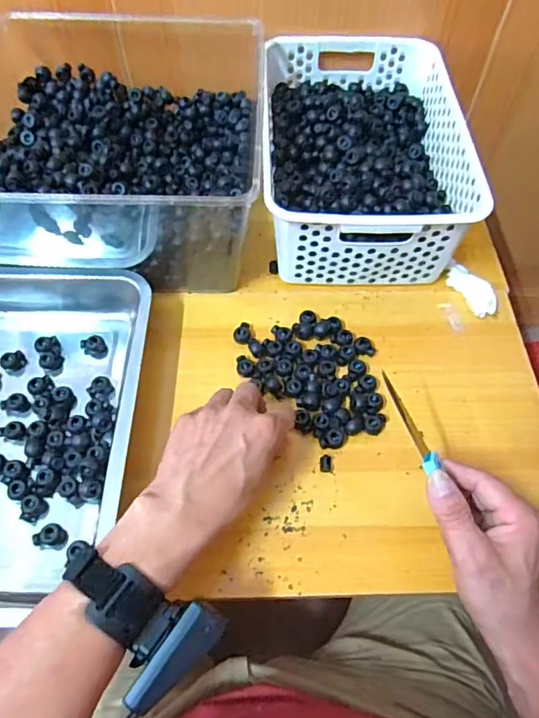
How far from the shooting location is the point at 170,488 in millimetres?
352

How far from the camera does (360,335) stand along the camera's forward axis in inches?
20.94

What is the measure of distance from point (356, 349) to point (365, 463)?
11.2 centimetres

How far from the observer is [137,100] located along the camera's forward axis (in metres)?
0.620

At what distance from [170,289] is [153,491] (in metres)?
0.252

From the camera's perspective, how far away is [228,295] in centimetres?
54.8

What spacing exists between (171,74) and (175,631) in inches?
24.74

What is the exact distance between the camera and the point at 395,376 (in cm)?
50.2

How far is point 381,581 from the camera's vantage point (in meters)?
0.409

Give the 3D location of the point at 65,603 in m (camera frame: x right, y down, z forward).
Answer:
(-0.119, 0.143, 0.301)

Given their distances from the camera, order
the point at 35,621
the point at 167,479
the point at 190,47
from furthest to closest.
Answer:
the point at 190,47 → the point at 167,479 → the point at 35,621

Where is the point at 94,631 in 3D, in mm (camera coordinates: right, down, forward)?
(-99, 155, 292)

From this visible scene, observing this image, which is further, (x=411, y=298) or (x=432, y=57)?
(x=432, y=57)

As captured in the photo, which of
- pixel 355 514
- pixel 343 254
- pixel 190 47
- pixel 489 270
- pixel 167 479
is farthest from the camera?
pixel 190 47

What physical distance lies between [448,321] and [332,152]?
0.215m

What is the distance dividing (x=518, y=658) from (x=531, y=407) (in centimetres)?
22.3

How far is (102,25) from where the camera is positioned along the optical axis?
0.609m

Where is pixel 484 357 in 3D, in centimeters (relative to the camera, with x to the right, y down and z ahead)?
(21.3, -0.1, 51.1)

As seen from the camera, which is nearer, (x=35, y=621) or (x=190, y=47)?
(x=35, y=621)

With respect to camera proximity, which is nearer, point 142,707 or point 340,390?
point 142,707

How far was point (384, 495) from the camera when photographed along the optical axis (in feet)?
1.449

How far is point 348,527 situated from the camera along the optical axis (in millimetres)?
427

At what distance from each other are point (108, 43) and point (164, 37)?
0.219ft
